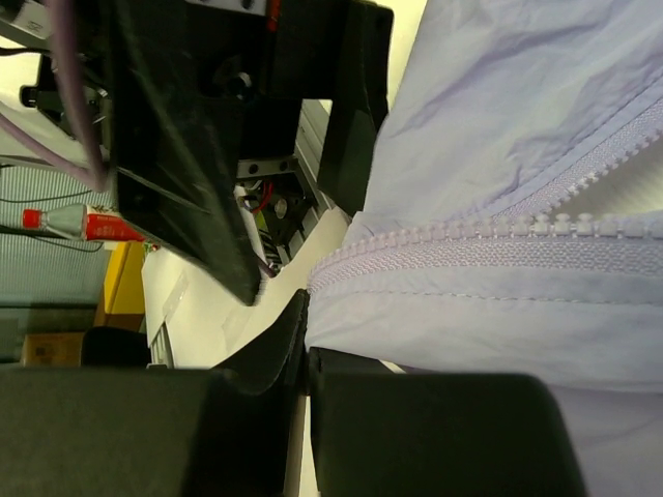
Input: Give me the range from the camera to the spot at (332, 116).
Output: 21.5 centimeters.
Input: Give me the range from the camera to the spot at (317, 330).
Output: 10.2 centimeters.
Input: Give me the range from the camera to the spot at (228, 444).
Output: 4.3 centimeters.
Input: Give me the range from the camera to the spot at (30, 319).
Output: 421.5 centimeters.
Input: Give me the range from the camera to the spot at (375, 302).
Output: 9.7 centimeters.
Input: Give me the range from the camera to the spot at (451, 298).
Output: 9.1 centimeters.
